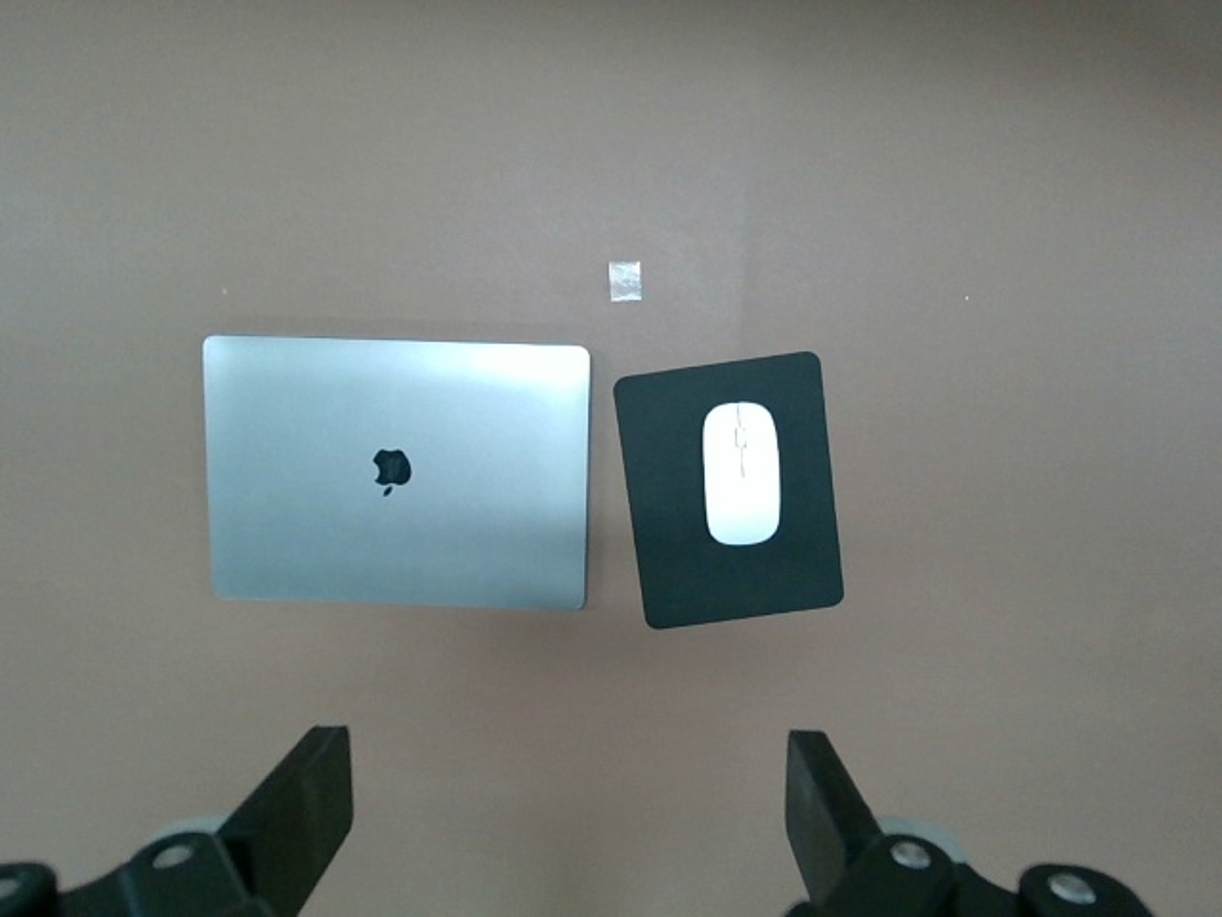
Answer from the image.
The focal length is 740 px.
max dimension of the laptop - 0.305 m.
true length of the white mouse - 0.113 m.
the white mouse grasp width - 0.058 m.
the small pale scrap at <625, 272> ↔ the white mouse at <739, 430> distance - 0.152 m.
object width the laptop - 0.210 m.
